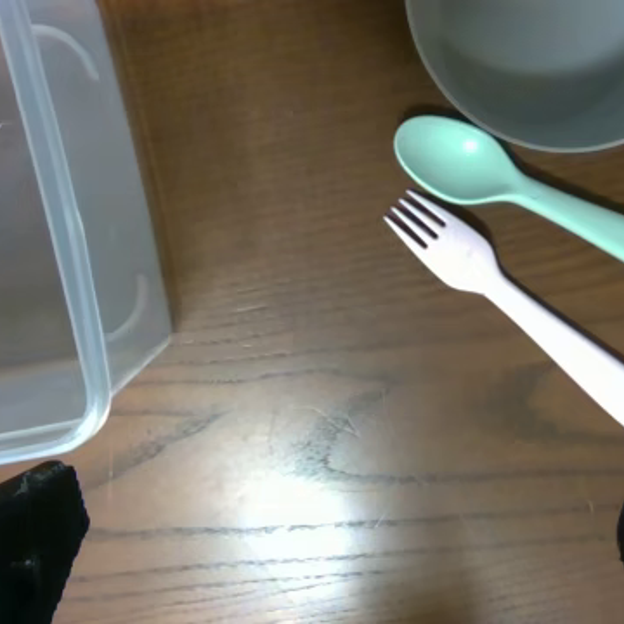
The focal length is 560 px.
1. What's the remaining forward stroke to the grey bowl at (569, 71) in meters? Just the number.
0.190
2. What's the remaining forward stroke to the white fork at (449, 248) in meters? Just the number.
0.166
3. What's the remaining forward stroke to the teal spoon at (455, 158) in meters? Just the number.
0.174
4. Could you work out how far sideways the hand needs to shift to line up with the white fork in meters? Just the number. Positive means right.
0.046
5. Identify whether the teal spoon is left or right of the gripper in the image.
right
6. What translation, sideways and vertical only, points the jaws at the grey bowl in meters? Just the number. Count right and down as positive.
(0.096, -0.064)
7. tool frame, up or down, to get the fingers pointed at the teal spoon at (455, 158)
up
